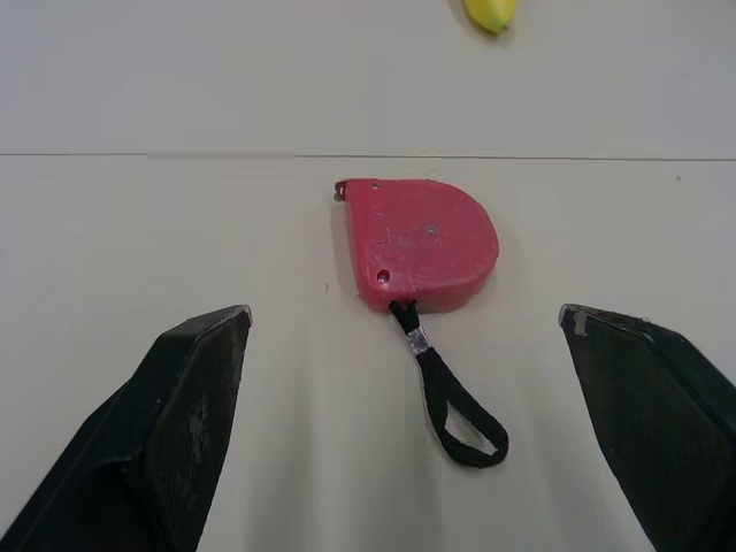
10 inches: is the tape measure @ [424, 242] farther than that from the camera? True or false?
False.
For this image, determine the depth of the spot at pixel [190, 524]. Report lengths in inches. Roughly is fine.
Around 3 inches.
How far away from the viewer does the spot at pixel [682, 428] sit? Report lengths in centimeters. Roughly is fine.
Around 6 centimeters.
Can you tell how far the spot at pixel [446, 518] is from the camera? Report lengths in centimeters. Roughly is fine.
Around 13 centimeters.
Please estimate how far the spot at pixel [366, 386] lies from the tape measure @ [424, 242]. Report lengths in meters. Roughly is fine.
Around 0.06 meters.
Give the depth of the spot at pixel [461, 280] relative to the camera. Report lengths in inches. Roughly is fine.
Around 7 inches.
